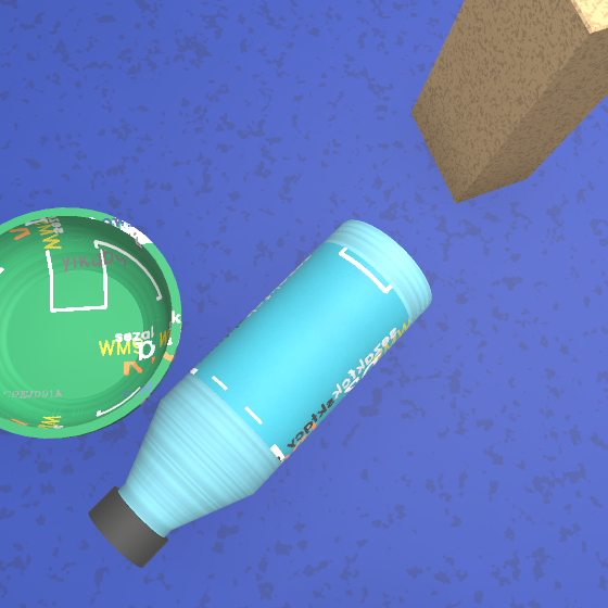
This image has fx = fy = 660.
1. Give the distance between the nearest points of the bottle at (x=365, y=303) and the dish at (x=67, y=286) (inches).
0.2
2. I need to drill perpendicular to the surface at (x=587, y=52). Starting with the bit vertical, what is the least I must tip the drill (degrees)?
90
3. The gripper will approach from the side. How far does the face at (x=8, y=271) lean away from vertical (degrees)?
39
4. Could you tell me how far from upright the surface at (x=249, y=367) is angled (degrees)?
72
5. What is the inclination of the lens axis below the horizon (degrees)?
73
